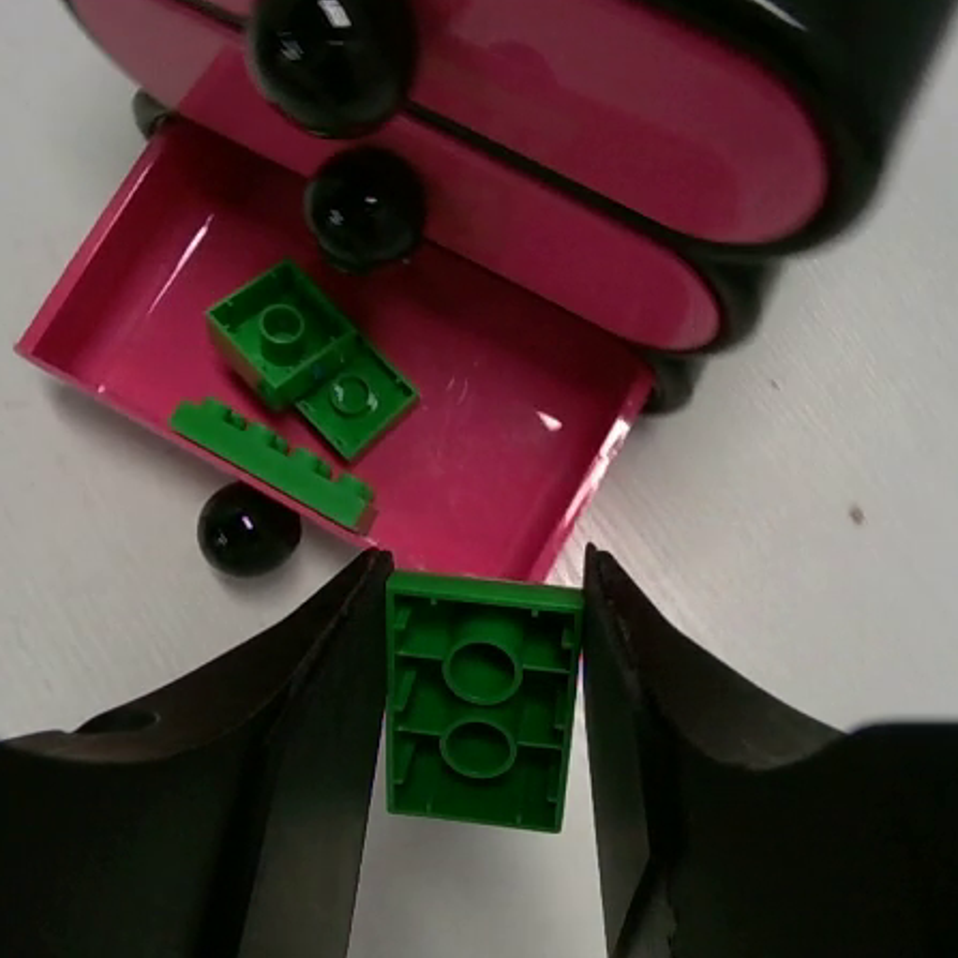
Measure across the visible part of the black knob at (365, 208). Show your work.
Physical size ≈ 2.8 cm
Edges: (311, 226), (421, 190)
Size in pixels = √((421 − 311)² + (226 − 190)²) = 116 px
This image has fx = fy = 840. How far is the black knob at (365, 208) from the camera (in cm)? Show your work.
Distance = focal length × physical size ÷ size in pixels = 840 × 2.8 ÷ 116 = 20.3 cm
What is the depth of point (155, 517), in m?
0.278
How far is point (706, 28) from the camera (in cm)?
12.5
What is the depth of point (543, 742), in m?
0.143
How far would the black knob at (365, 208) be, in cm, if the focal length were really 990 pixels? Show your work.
Distance = focal length × physical size ÷ size in pixels = 990 × 2.8 ÷ 116 = 23.9 cm
